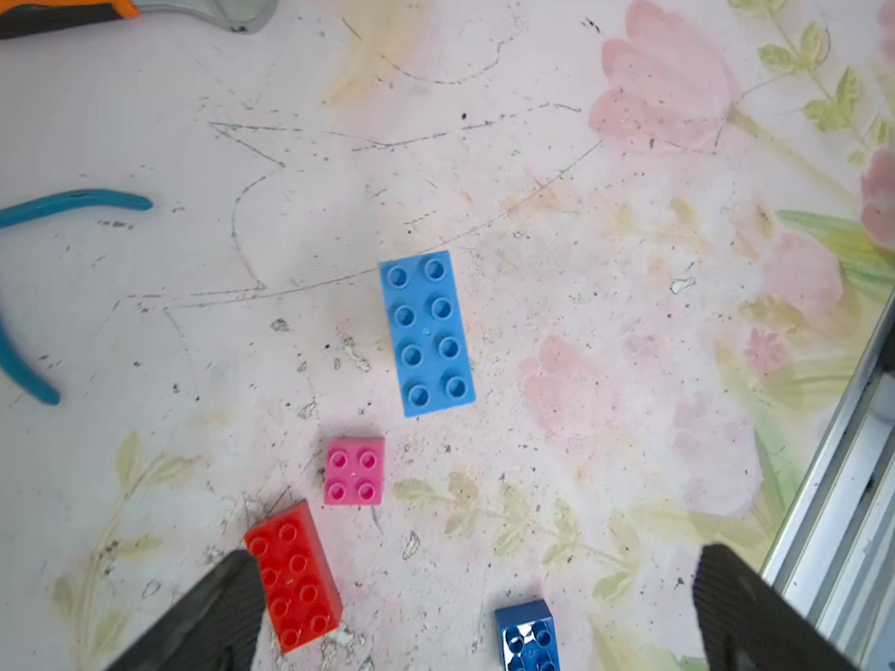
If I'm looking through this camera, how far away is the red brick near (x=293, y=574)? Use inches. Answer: About 10.7 inches.
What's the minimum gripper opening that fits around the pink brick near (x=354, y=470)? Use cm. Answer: About 3.2 centimetres.
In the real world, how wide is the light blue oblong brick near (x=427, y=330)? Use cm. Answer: About 3.1 centimetres.
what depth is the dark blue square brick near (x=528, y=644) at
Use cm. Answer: About 28.5 centimetres.
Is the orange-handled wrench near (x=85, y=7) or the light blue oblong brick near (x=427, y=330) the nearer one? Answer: The light blue oblong brick.
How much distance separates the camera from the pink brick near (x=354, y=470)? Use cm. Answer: About 28.0 centimetres.
